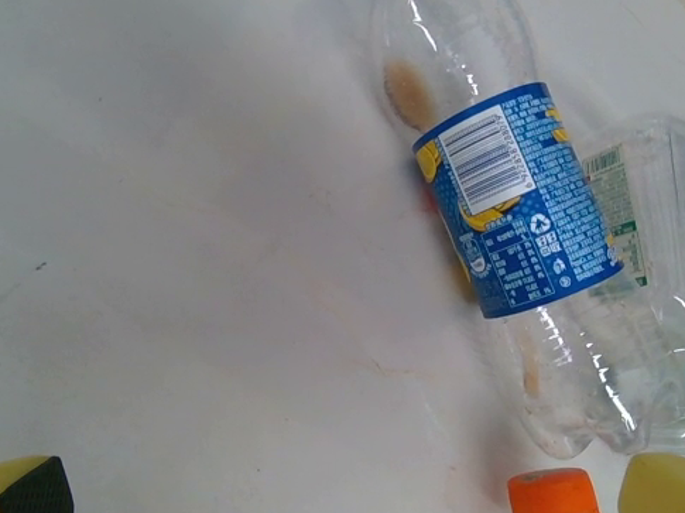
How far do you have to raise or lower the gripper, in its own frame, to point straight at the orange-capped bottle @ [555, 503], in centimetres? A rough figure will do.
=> Down by 8 centimetres.
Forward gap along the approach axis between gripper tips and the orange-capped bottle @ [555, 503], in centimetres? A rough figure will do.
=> 7 centimetres.
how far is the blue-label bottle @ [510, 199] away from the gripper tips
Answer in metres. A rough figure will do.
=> 0.14 metres.
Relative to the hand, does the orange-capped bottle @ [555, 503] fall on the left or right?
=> Right.
